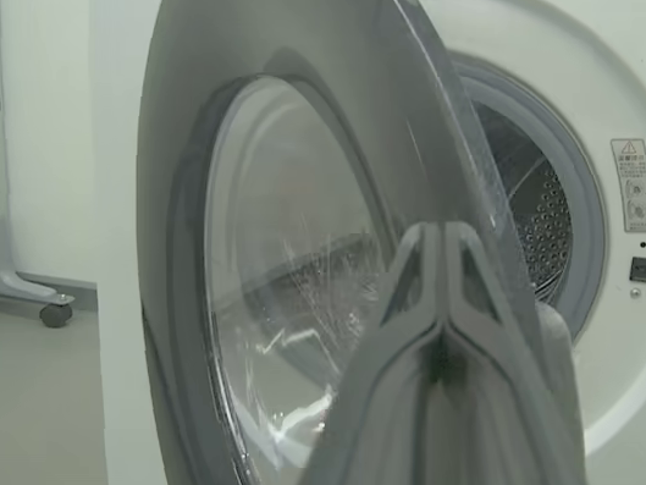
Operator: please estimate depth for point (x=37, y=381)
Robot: 47.4 in.
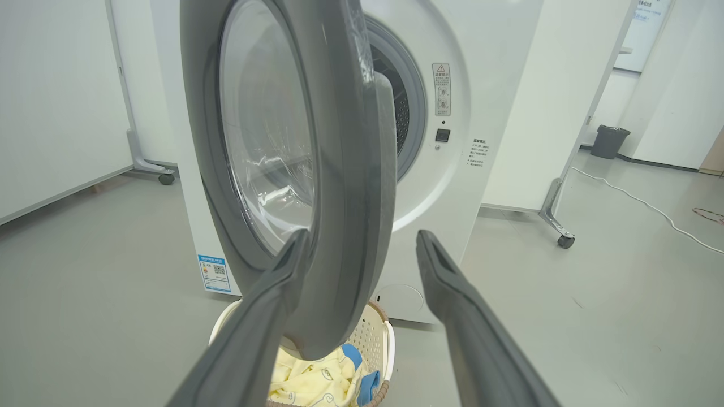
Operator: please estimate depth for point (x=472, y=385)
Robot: 2.4 in.
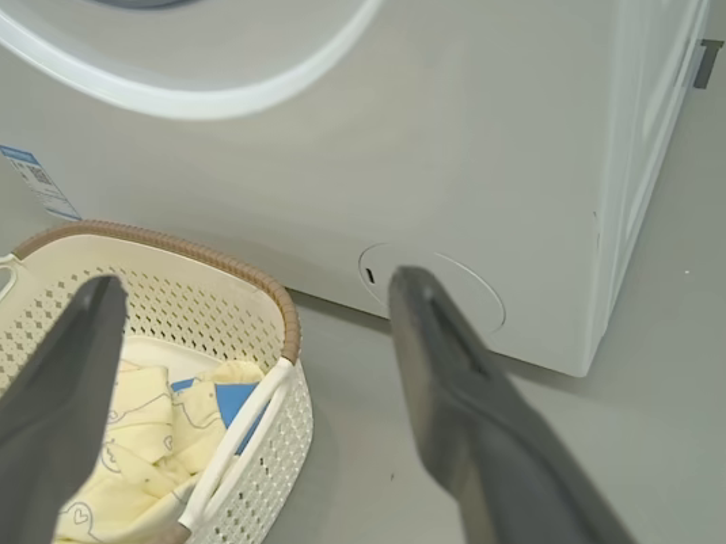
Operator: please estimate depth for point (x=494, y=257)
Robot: 16.5 in.
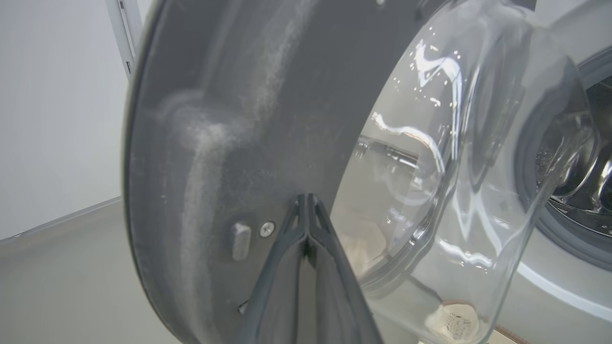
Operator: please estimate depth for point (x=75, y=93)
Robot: 21.9 in.
